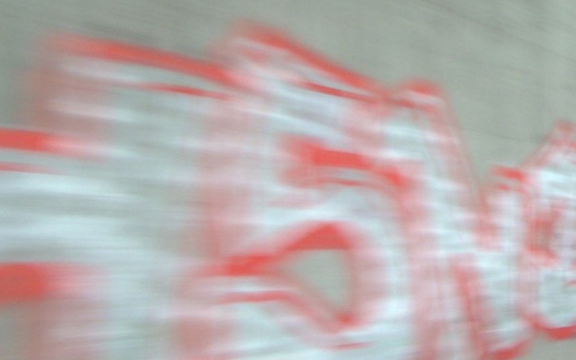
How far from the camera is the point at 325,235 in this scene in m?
2.42

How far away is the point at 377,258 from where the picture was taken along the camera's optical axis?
8.50 feet

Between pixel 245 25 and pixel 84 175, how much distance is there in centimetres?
73

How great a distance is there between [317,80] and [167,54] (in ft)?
2.01

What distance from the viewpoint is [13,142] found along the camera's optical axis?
170 cm

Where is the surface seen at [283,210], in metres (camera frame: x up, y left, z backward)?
(-0.10, 0.01, -2.30)

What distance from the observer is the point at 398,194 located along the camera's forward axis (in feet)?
8.84

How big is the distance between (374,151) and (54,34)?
130 cm

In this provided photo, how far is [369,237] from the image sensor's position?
2.57 meters

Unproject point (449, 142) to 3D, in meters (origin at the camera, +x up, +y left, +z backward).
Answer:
(0.16, -0.72, -2.95)

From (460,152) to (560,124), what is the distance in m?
1.02

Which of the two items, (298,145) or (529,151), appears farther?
(529,151)

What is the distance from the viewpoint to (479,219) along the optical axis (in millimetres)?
3082

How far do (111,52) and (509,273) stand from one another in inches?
89.3

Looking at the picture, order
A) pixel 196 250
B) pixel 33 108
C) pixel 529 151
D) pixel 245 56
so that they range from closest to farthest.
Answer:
pixel 33 108 → pixel 196 250 → pixel 245 56 → pixel 529 151

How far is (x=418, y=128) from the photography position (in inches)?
111

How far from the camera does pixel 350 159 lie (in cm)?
252

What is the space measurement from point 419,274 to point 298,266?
708 mm

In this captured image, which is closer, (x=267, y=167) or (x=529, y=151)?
(x=267, y=167)

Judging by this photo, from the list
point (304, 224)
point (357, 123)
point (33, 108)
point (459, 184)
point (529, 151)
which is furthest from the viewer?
point (529, 151)

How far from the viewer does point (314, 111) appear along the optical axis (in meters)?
2.40

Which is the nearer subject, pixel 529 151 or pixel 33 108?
pixel 33 108

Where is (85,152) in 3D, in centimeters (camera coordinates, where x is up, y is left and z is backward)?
(7, 53, -179)
